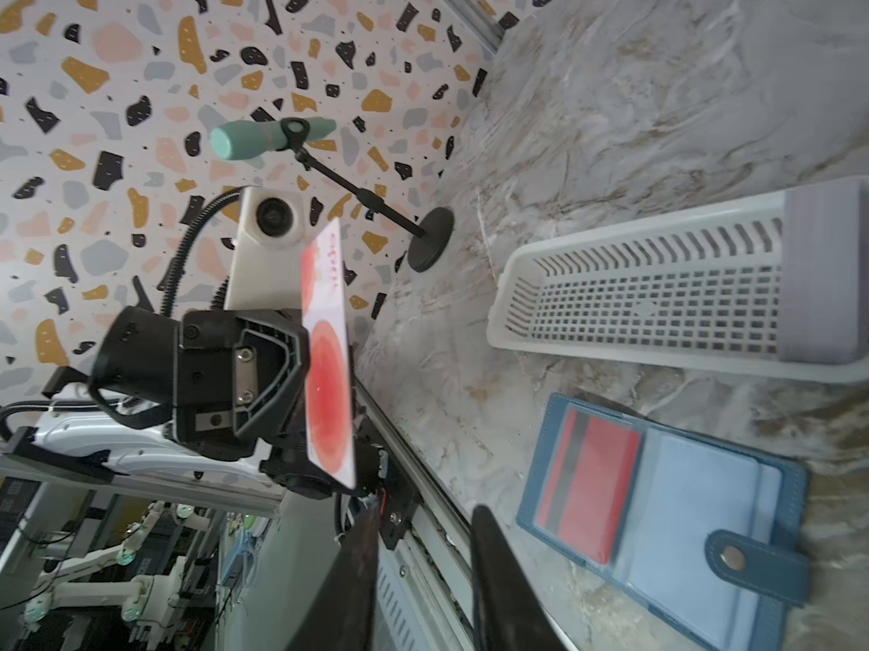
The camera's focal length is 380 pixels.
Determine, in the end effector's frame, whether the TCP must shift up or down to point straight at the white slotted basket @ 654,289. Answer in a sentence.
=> To aim directly at the white slotted basket @ 654,289, the end effector must shift, in its own frame, down.
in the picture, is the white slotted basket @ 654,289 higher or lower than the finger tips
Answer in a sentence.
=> In the picture, the white slotted basket @ 654,289 appears higher than the finger tips.
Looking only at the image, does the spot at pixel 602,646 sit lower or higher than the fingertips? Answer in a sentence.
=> In the image, the spot at pixel 602,646 appears lower than the fingertips.
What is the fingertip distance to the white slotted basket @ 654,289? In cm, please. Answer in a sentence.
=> The white slotted basket @ 654,289 sits 29.4 centimeters from the gripper's fingertips.
